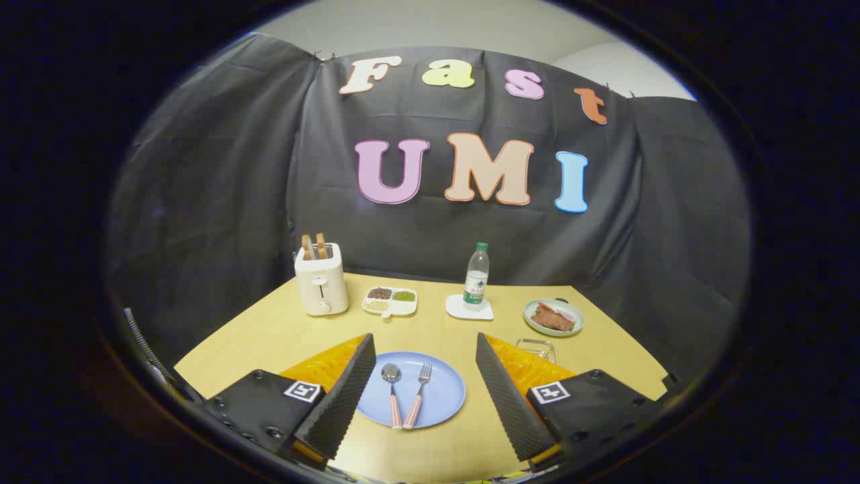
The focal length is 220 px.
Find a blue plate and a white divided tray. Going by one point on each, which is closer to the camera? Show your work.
Blue plate: pixel (443, 400), depth ~ 28.8 cm
White divided tray: pixel (392, 308), depth ~ 57.9 cm
Compare the depths: 28.8 < 57.9
Closer: blue plate
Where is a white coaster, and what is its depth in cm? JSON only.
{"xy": [455, 306], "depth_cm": 63.1}
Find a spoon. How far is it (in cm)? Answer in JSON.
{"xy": [390, 370], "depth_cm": 34.9}
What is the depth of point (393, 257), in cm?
90.8
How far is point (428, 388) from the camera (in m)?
0.318
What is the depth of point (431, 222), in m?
0.866
